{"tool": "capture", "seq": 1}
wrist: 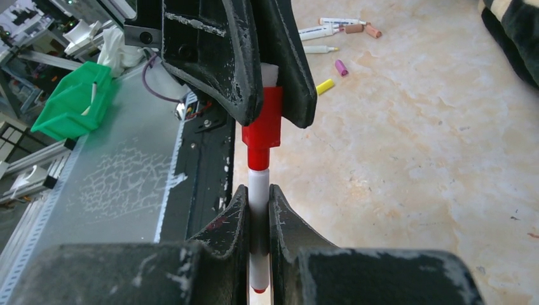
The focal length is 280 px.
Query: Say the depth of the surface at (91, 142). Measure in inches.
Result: 27.8
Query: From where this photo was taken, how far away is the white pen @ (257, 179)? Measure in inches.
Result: 4.2
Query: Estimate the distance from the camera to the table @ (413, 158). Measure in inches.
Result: 12.5
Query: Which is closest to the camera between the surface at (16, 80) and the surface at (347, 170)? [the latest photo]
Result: surface at (347, 170)
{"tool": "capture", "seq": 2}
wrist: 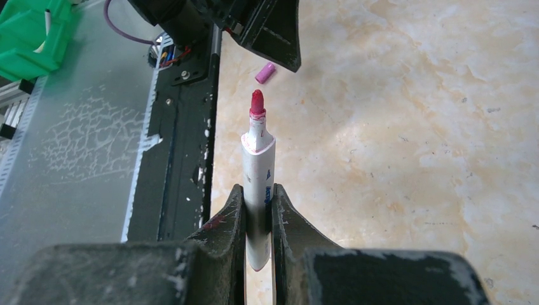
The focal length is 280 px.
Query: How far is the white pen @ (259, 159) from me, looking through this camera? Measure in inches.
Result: 3.7
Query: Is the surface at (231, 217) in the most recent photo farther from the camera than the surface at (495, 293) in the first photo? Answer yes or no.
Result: No
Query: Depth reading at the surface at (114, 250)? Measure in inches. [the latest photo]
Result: 1.4
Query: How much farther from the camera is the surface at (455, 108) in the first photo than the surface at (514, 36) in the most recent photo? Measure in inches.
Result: 2.1
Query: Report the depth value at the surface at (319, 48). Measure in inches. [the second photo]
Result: 14.4
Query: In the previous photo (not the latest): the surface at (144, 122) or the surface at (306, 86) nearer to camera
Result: surface at (306, 86)
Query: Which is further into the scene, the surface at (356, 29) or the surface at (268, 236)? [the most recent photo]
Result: surface at (356, 29)
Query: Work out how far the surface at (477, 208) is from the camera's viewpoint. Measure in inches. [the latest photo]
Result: 9.2
